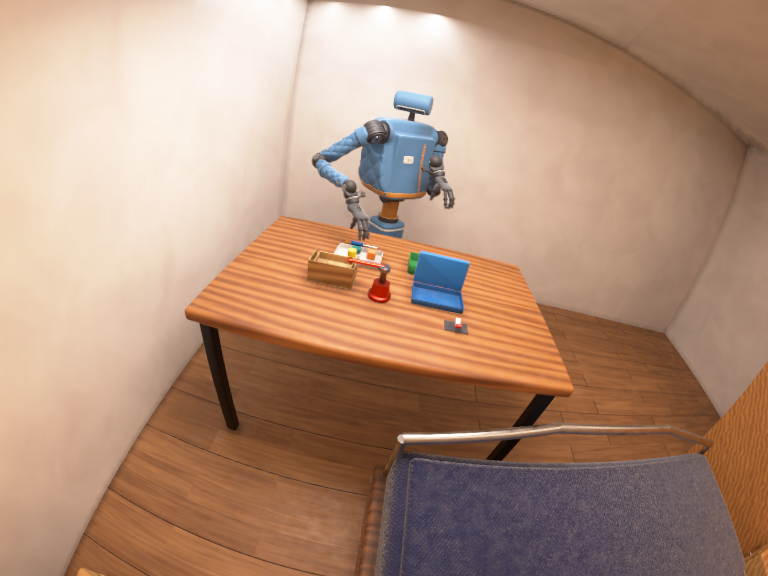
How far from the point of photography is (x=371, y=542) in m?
0.919

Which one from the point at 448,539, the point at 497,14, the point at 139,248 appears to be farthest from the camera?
the point at 497,14

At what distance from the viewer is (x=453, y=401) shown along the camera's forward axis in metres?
1.858

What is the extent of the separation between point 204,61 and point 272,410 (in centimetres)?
180.6

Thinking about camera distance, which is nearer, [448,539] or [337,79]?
[448,539]

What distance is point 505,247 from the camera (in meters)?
2.807

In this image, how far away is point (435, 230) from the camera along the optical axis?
280.5cm

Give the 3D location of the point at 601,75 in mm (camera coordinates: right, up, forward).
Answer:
(1796, 1754, 1871)

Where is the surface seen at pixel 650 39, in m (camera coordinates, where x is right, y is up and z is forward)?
(1.889, 1.761, 1.267)

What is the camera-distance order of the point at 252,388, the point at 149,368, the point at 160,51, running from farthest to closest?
the point at 252,388, the point at 149,368, the point at 160,51

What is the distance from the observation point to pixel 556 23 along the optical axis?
172.2 cm

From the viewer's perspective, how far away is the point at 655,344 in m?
2.809

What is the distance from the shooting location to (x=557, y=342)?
254.8 centimetres

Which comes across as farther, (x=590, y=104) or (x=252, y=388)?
(x=590, y=104)

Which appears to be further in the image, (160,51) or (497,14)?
(497,14)

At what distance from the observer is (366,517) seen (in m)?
1.026

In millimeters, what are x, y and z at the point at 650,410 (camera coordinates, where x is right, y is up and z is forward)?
(2203, -1013, 1935)

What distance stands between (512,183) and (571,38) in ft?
4.598

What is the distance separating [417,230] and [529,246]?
3.428ft

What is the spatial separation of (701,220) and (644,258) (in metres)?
0.909

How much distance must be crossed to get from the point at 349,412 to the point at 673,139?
11.722 ft

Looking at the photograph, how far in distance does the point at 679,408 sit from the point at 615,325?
123.7 cm

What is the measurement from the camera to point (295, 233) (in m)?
1.600
